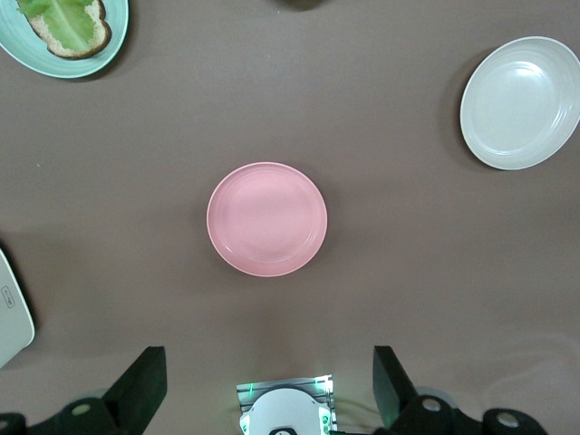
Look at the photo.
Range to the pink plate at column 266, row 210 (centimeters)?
Looks like 59.5 cm.
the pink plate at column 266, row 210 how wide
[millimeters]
It's about 197 mm across.
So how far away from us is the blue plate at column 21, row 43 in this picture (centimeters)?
Looks like 49.4 cm.
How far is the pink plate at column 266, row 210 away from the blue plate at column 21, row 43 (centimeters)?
Around 42.5 cm.
